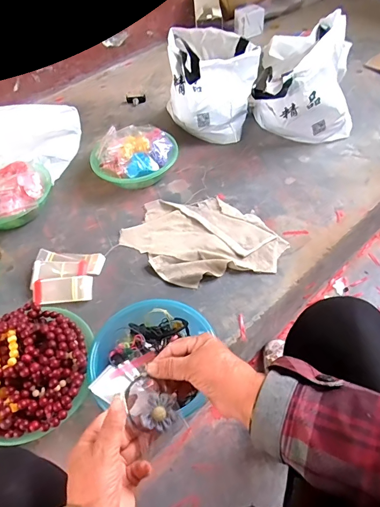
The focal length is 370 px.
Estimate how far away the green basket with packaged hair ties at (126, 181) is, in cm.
103.3
